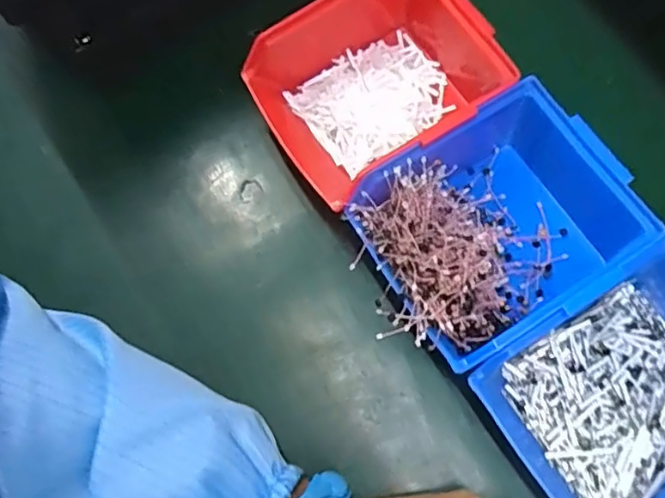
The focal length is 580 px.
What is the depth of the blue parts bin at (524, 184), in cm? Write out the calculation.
Edges: (436, 346), (645, 205)
Actual size ≈ 15.2 cm
Apparent size = √((645 - 436)² + (346 - 205)²) = 252 px
Distance = focal length × actual size / apparent size = 580 × 15.2 / 252 = 35.0 cm
